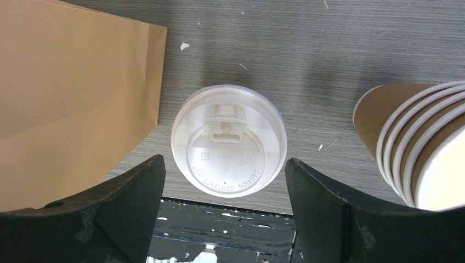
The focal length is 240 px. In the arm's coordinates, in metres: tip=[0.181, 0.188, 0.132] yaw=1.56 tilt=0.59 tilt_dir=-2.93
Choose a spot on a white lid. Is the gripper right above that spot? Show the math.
White lid: at (228, 148)
Going straight down, the gripper lands at: (230, 150)
Error right in the image ≈ -0.001 m
Error up in the image ≈ 0.001 m
Image right, in the arm's axes = (cos(yaw), sin(yaw)) = (cos(1.56), sin(1.56)) = (0.011, 1.000)
Image up, in the arm's axes = (-sin(yaw), cos(yaw)) = (-1.000, 0.011)
Move = error right × image right + error up × image up = -0.001 × (0.011, 1.000) + 0.001 × (-1.000, 0.011) = (-0.001, -0.001) m
Goal = tip + move = (0.181, 0.188) + (-0.001, -0.001) = (0.180, 0.187) m
Length of the move = √((-0.001)² + (-0.001)²) = 0.001 m
Lined up (within 0.02 m)? 0.001 < 0.02, so yes
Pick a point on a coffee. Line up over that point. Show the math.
Coffee: at (421, 143)
Going straight down, the gripper lands at: (230, 150)
Error right in the image ≈ 0.106 m
Error up in the image ≈ 0.021 m
Image right, in the arm's axes = (cos(yaw), sin(yaw)) = (cos(1.56), sin(1.56)) = (0.011, 1.000)
Image up, in the arm's axes = (-sin(yaw), cos(yaw)) = (-1.000, 0.011)
Move = error right × image right + error up × image up = 0.106 × (0.011, 1.000) + 0.021 × (-1.000, 0.011) = (-0.020, 0.106) m
Goal = tip + move = (0.181, 0.188) + (-0.020, 0.106) = (0.161, 0.294) m
Length of the move = √((-0.020)² + 0.106²) = 0.108 m
Lined up already (within 0.02 m)? 0.108 ≥ 0.02, so no
